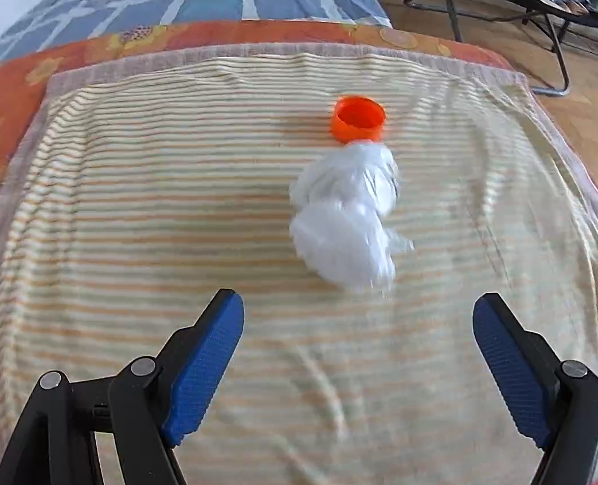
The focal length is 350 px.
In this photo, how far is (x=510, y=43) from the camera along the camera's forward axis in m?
1.14

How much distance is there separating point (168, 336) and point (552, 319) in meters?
0.27

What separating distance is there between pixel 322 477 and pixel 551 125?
0.47 meters

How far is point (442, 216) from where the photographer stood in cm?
26.0

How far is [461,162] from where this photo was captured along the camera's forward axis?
292mm

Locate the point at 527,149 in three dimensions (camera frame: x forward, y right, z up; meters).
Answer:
(0.312, 0.244, 0.097)

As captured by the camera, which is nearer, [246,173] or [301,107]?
[246,173]

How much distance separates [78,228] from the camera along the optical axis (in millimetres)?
240

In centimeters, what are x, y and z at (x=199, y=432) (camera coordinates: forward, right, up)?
(17.9, -6.1, -11.1)

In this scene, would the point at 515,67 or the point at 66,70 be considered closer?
the point at 66,70

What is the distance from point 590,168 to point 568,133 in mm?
152

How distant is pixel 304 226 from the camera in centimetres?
20.4

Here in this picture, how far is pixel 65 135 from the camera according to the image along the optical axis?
289 mm

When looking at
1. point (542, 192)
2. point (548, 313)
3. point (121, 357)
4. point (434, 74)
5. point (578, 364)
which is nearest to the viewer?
point (578, 364)

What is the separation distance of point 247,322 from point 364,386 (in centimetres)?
8.0

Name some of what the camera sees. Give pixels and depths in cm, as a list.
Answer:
- orange cap (359, 119): 30.1 cm
- striped yellow cloth (123, 242): 23.7 cm

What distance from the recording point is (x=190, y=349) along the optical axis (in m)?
0.09

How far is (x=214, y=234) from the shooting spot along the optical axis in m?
0.24
